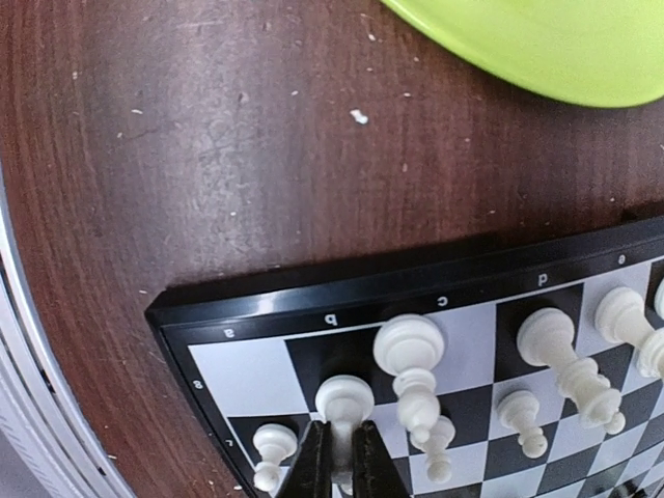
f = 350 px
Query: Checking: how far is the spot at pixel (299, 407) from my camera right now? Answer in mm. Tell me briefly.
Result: From the viewpoint of this photo, the spot at pixel (299, 407) is 110 mm away.
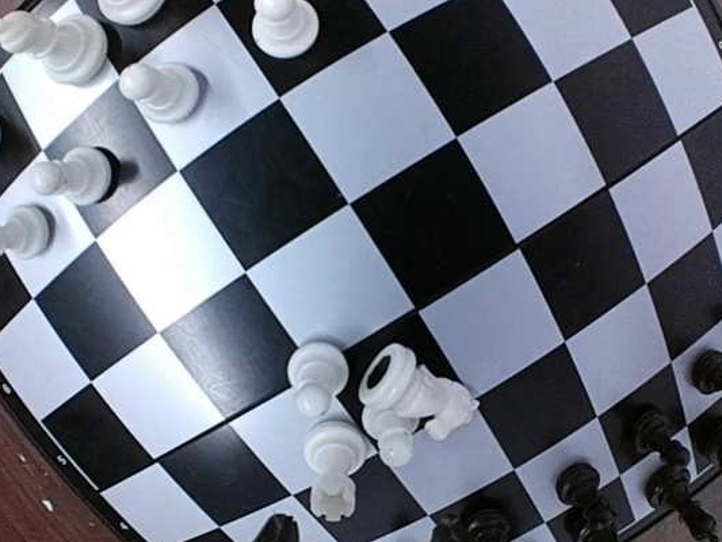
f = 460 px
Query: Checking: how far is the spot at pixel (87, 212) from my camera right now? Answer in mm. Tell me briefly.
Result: From the viewpoint of this photo, the spot at pixel (87, 212) is 110 mm away.
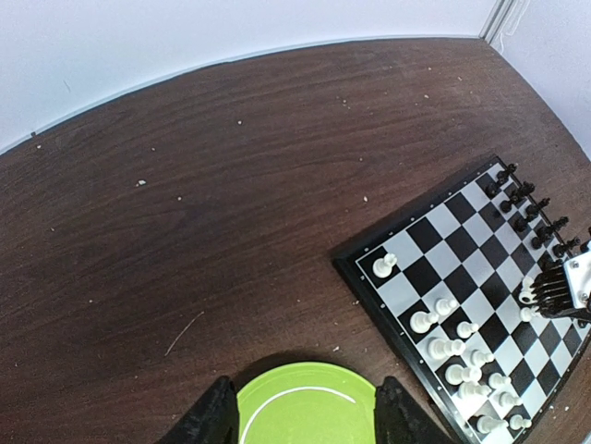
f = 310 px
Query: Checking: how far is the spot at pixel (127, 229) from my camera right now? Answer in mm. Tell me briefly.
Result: From the viewpoint of this photo, the spot at pixel (127, 229) is 294 mm away.
